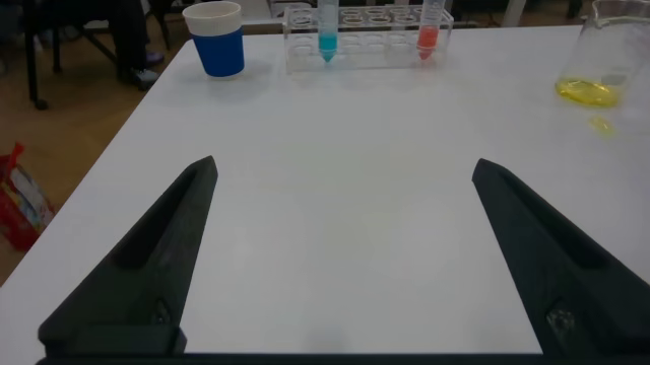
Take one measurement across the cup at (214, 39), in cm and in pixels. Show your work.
Physical span ≈ 6.3 cm
Endpoints: (194, 40), (242, 38)
Span in the image = sqrt((242 - 194)^2 + (40 - 38)^2) = 48 px
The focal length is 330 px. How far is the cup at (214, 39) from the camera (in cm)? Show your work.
Distance = focal length * physical span / span in the image = 330 * 6.3 / 48 = 43.3 cm
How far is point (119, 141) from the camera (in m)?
0.380
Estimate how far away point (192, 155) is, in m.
0.358
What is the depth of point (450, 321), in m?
0.222
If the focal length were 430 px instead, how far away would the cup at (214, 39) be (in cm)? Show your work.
Distance = focal length * physical span / span in the image = 430 * 6.3 / 48 = 56.4 cm
